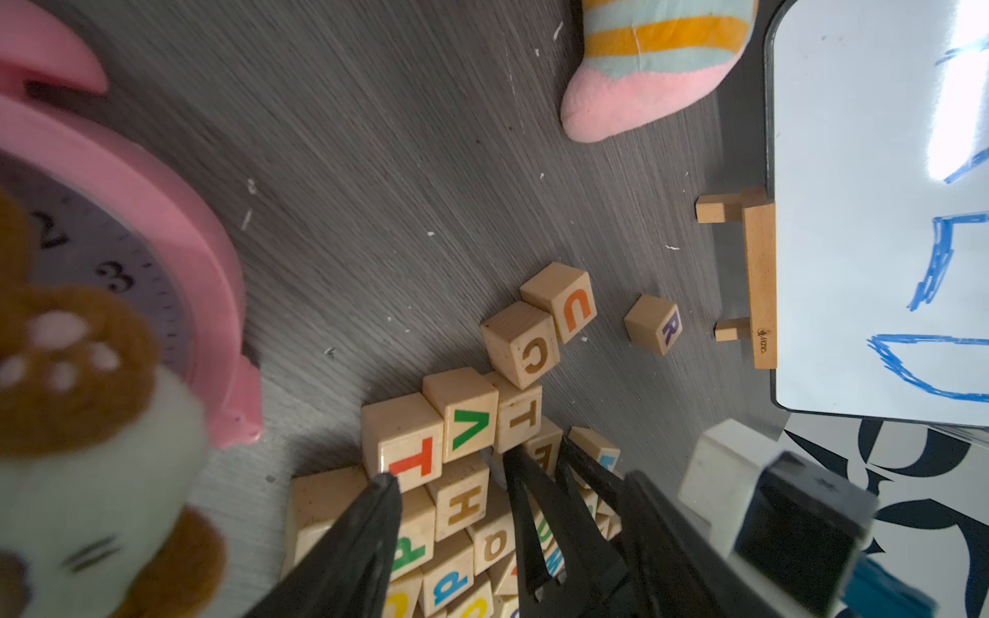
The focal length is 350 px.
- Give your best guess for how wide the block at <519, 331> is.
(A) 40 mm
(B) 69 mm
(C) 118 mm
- A
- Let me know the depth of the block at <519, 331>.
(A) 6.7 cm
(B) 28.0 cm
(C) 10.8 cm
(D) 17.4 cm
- D
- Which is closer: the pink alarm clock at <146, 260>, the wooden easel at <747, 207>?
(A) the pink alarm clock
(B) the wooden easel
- A
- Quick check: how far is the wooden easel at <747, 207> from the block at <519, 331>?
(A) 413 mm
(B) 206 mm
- B
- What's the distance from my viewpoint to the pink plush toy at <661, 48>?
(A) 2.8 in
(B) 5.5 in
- B
